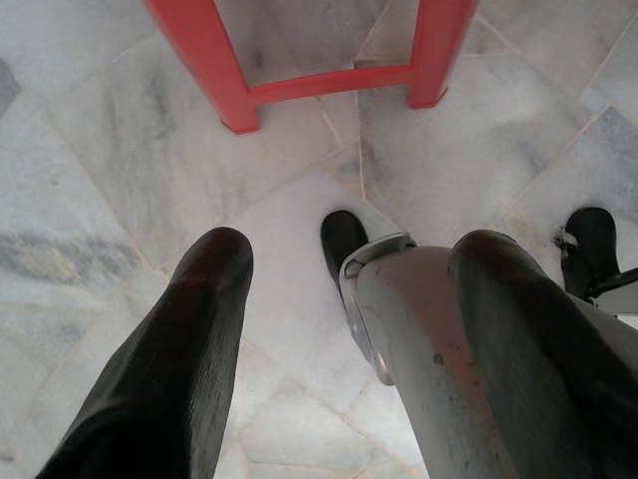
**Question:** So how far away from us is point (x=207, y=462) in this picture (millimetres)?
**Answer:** 69 millimetres.

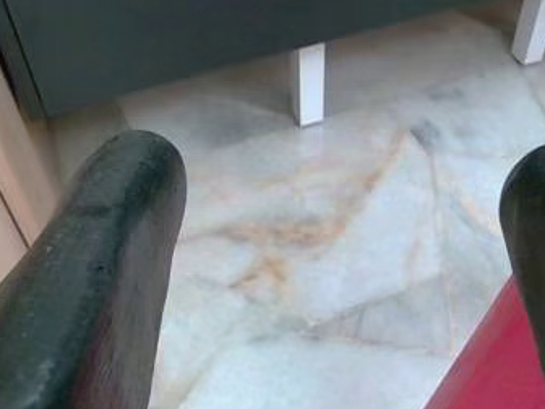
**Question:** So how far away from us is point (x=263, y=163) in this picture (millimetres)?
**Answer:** 934 millimetres.

